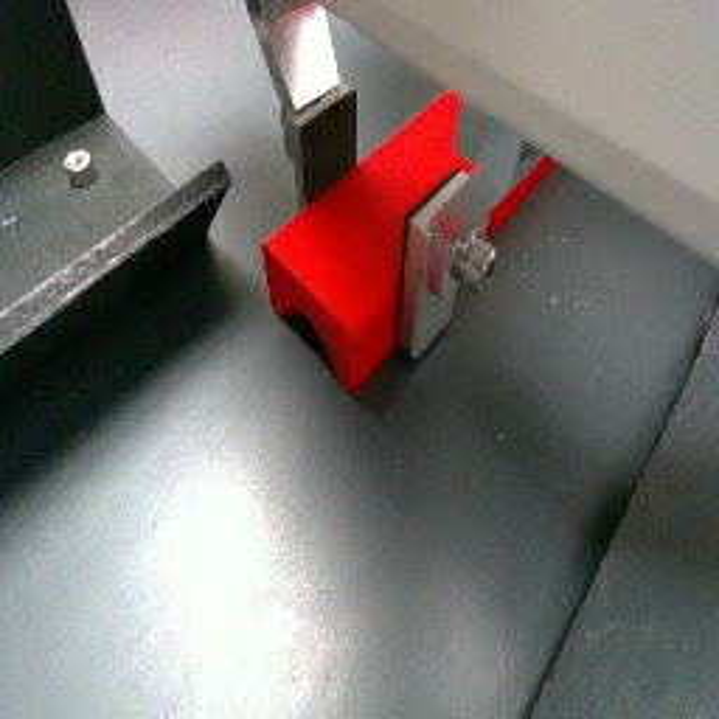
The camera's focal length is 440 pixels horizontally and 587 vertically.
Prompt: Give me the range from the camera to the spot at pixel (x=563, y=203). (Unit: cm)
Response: 17.4 cm, roughly.

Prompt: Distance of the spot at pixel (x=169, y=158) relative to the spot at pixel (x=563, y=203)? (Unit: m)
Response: roughly 0.163 m

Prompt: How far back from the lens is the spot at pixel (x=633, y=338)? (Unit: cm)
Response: 14.5 cm.

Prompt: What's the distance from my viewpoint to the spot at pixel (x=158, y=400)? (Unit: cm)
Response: Somewhere near 13.3 cm.

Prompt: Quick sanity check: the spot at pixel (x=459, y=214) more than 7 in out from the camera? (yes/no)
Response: No

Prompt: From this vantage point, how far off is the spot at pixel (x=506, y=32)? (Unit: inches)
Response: 2.7 in, roughly.

